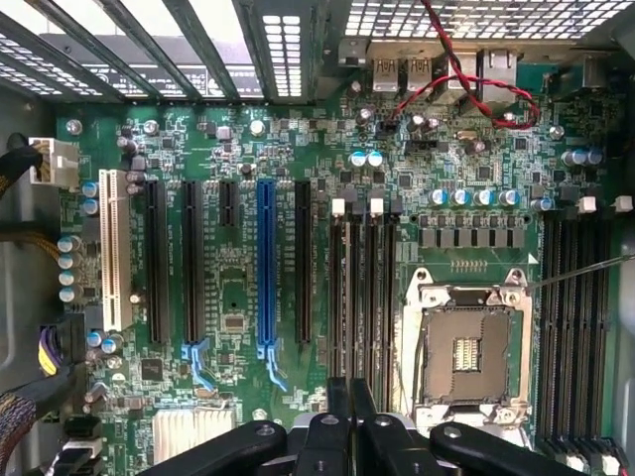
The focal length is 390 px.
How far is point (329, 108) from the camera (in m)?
0.219
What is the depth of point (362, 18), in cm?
16.4
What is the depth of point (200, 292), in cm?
22.0
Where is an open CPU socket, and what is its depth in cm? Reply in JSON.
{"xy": [466, 352], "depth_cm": 22.9}
